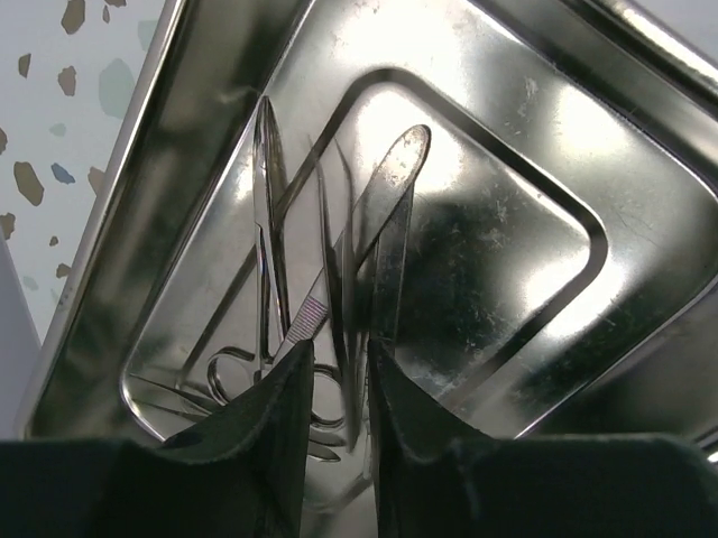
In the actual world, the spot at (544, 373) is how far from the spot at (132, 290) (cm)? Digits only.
15.9

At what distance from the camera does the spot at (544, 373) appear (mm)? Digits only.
145

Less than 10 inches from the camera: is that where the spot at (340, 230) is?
Yes.

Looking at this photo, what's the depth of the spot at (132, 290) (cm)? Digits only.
17.6

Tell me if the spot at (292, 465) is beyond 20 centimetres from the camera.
No.

